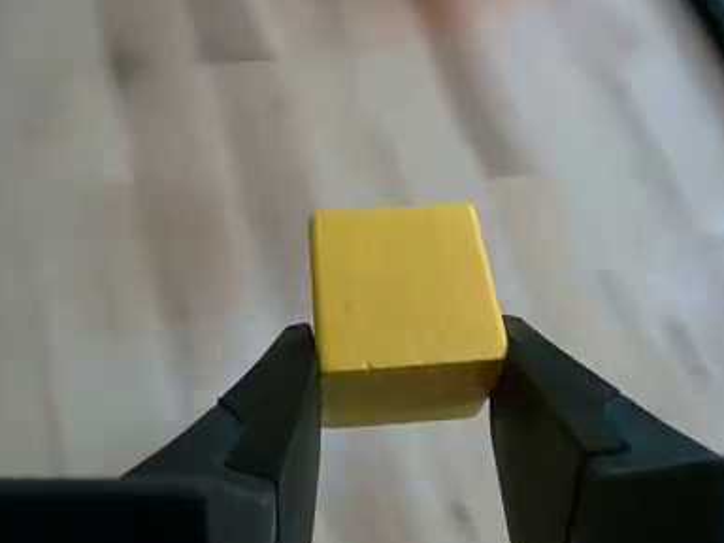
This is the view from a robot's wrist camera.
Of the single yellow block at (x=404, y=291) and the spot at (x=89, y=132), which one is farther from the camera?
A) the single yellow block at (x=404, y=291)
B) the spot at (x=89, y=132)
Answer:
B
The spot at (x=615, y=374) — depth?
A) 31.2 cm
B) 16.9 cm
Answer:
A
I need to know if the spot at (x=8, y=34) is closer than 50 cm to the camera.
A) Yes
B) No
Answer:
A
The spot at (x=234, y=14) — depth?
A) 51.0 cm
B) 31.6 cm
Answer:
B
